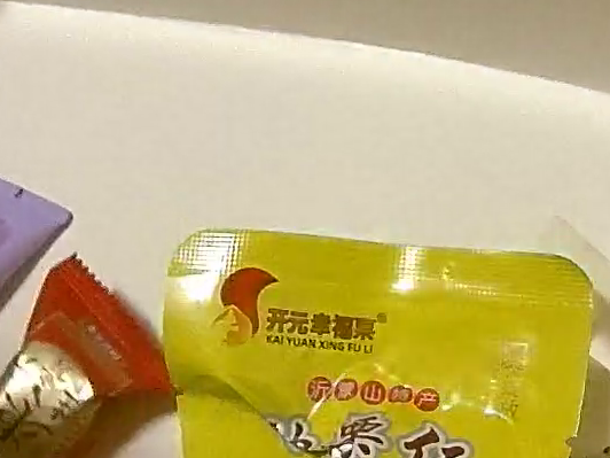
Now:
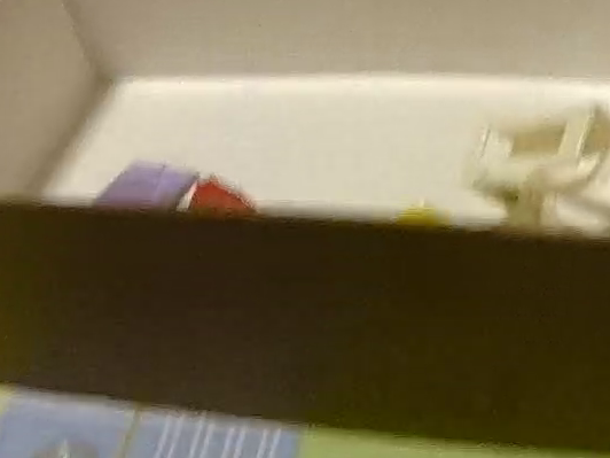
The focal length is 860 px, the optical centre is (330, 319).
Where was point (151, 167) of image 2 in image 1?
[5, 188]
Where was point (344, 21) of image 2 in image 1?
out of view
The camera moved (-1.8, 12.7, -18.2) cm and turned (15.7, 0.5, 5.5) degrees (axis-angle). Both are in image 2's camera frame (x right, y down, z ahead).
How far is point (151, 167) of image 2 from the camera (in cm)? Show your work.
Same point in image 1: (5, 188)
Lens distortion: too large to triangulate
Depth ≈ 46.3 cm
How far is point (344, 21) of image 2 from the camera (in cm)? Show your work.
Same point in image 1: out of view, so can't triangulate
Depth ≈ 46.3 cm
